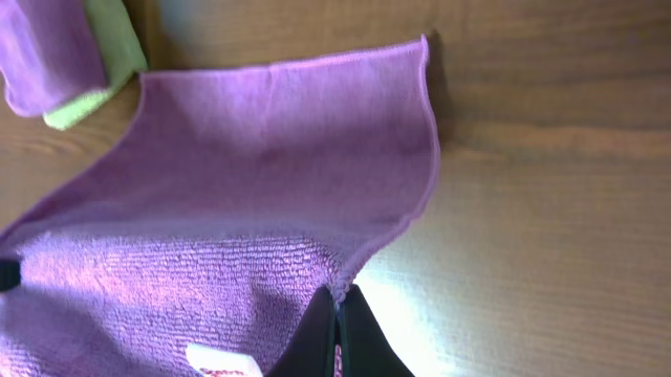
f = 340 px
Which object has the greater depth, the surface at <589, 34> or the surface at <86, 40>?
surface at <86, 40>
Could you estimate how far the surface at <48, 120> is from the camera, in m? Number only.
0.39
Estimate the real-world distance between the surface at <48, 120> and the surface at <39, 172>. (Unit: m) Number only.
0.09
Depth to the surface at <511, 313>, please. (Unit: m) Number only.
0.22
